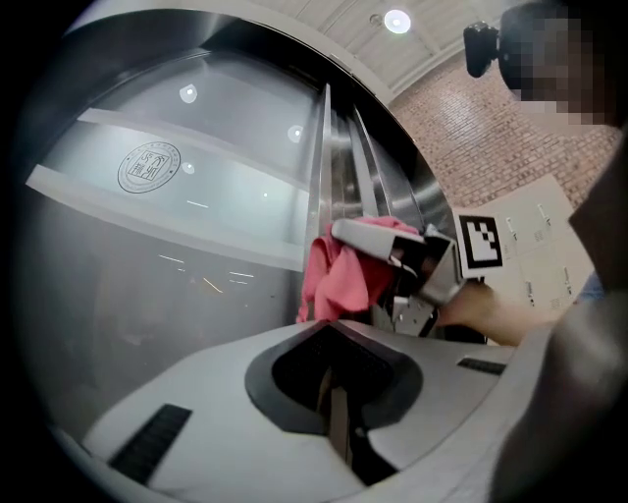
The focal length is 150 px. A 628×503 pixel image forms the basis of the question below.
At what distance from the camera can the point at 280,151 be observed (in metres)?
0.34

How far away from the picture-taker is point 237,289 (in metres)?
0.20

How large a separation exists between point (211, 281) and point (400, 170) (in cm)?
147.0

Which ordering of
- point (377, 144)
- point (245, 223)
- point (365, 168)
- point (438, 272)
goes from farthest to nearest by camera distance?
point (377, 144) → point (365, 168) → point (245, 223) → point (438, 272)

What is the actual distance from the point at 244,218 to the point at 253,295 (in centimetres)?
13.0

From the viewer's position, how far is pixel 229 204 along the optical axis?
0.23 metres

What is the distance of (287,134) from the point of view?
1.238 feet

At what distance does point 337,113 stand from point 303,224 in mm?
836

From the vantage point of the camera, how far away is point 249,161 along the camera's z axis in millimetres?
273

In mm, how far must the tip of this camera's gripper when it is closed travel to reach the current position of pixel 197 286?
188

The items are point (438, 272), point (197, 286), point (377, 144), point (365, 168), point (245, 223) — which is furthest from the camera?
point (377, 144)

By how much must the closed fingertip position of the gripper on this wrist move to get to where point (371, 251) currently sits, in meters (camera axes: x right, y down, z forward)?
(0.048, -0.051, 0.046)

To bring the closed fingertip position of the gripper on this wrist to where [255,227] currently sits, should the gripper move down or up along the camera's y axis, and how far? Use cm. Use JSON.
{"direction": "up", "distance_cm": 9.2}

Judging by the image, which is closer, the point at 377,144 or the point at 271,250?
the point at 271,250

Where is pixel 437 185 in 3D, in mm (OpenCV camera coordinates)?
(940, -515, 948)

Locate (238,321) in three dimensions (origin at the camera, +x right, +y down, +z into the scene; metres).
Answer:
(-0.118, 0.106, 0.186)

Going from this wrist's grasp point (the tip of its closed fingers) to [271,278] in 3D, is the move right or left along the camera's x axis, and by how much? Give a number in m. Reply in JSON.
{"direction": "left", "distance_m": 0.089}

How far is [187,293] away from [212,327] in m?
0.06

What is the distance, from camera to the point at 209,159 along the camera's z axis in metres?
0.22

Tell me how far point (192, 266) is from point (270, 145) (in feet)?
1.08

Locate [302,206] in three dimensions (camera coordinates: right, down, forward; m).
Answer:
(-0.039, -0.095, 0.321)

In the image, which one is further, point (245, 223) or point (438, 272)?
point (245, 223)

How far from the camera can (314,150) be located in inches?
16.29

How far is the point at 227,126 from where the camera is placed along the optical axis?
0.849 ft

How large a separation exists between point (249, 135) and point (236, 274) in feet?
1.11

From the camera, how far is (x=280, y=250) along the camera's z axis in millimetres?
260

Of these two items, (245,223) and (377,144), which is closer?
(245,223)
